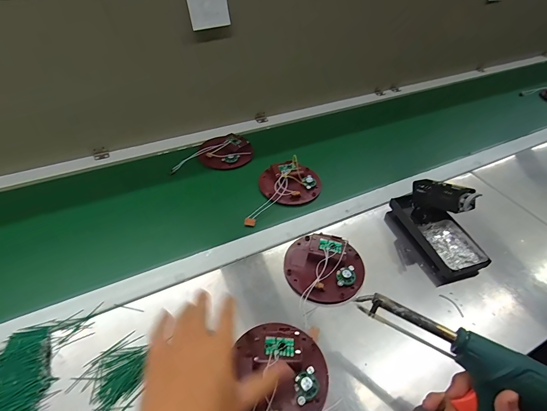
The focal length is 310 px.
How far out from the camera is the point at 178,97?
4.107 feet

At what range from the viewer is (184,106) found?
127.2 cm

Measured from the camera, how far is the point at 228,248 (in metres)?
0.516

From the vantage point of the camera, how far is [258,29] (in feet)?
3.327

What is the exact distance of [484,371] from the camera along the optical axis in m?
0.285

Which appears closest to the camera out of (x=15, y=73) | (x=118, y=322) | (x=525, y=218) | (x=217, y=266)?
(x=118, y=322)

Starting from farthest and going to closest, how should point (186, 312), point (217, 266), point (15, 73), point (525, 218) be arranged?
point (15, 73) → point (525, 218) → point (217, 266) → point (186, 312)

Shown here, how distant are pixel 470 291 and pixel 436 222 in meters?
0.124

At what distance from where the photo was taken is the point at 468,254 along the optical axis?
496 mm

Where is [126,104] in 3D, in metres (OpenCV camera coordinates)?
(-0.594, -0.406, 1.270)

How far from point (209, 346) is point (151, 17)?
1147 millimetres

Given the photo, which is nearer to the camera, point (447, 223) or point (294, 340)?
point (294, 340)

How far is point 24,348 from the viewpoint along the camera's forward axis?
38.7 cm

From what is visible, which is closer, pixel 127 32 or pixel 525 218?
pixel 525 218

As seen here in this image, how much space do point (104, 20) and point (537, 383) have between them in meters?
1.391

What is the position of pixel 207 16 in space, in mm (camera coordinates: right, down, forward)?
(-127, -363, 604)

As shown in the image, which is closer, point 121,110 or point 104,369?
point 104,369

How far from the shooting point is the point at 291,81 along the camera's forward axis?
1092 millimetres

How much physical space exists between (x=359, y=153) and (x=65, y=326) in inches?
63.40

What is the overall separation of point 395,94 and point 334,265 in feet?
2.342

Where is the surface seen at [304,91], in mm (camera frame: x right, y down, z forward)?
(112, -405, 1121)

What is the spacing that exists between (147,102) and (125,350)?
3.639 feet

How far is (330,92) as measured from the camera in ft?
3.570
